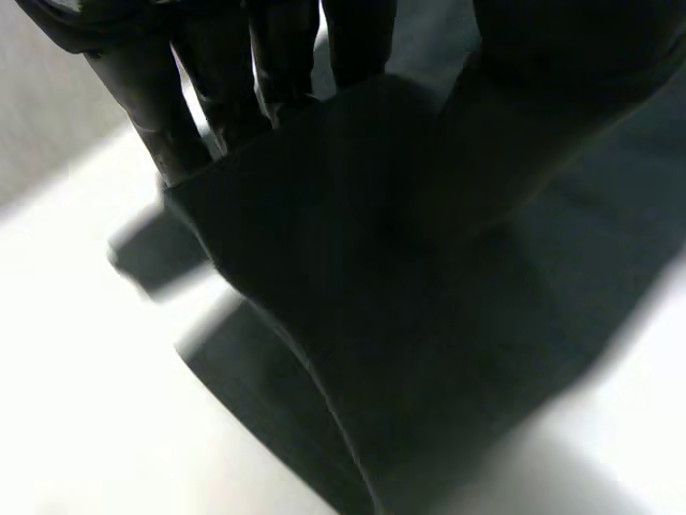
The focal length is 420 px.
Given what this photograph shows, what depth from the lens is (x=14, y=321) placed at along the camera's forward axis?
1.326ft

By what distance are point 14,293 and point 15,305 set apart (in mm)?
21

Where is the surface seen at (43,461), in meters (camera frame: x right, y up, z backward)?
(-0.226, -0.151, -0.314)

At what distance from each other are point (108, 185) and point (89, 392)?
285 mm

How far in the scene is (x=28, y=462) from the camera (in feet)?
1.04

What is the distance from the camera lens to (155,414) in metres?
0.32

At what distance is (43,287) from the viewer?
0.43 metres

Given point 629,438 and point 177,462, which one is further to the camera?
point 177,462

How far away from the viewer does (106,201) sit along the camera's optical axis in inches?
19.44

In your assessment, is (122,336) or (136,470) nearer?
(136,470)

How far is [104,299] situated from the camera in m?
0.40

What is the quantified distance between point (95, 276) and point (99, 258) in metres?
0.03

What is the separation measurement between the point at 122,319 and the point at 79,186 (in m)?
0.28

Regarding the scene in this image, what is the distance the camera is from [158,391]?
0.33 metres

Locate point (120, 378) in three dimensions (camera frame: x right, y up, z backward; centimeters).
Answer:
(-18.2, -9.5, -34.0)

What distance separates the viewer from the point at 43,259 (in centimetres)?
45.9

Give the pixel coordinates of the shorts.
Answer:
(406,321)

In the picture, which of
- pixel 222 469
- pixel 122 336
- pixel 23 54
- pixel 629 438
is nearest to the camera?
pixel 629 438
